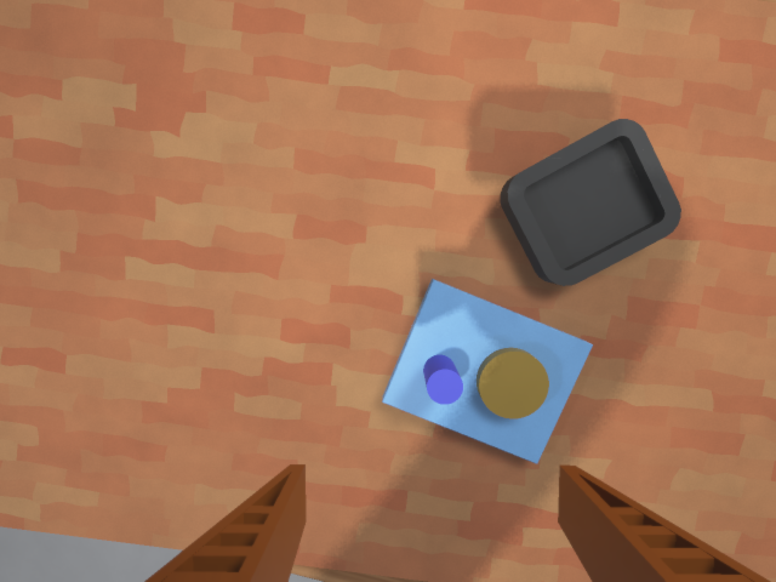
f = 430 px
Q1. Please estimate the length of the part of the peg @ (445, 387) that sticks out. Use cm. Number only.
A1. 3.0

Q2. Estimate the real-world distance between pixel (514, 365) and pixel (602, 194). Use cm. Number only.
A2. 10.7

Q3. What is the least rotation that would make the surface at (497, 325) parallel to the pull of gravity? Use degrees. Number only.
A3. 90

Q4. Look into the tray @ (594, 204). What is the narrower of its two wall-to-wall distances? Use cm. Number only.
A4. 5.1

